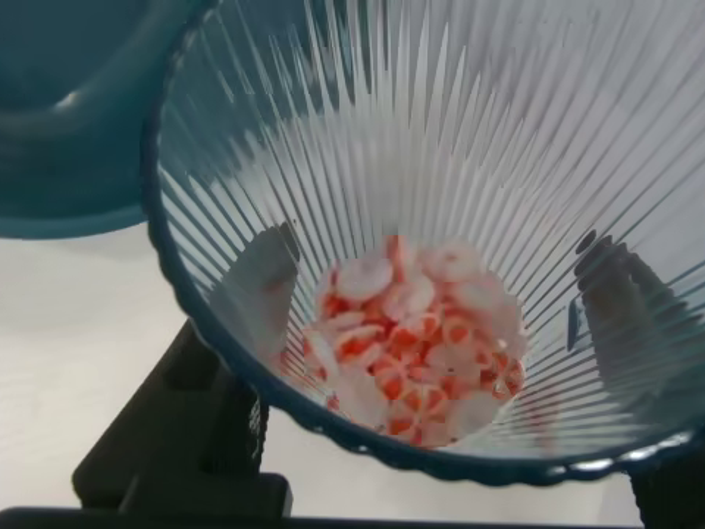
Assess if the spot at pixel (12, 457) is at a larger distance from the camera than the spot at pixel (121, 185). yes
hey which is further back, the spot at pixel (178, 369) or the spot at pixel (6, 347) spot at pixel (6, 347)
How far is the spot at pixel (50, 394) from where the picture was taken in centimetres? 19.6
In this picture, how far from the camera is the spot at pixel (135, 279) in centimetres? 21.2
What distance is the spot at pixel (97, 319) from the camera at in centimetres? 20.4
